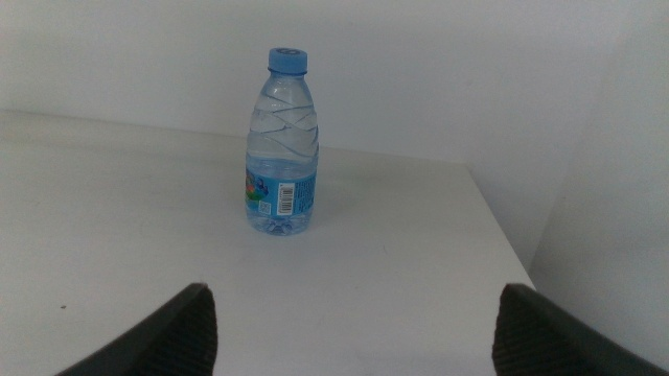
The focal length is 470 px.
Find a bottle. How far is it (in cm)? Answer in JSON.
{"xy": [282, 140], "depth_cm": 41.5}
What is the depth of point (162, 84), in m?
0.61
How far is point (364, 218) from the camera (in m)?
0.51
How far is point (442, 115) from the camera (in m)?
0.63
